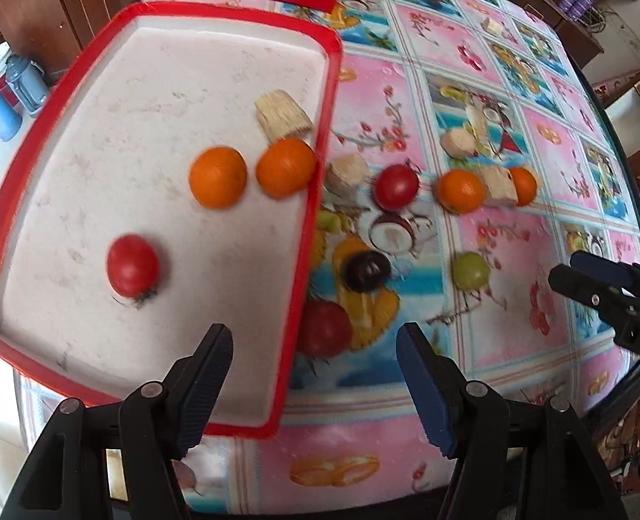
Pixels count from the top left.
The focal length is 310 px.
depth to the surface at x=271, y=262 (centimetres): 17.8
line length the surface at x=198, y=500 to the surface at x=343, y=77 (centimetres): 33.6
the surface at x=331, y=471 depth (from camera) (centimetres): 15.4
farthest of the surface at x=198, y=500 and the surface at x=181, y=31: surface at x=181, y=31
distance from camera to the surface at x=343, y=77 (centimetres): 23.3
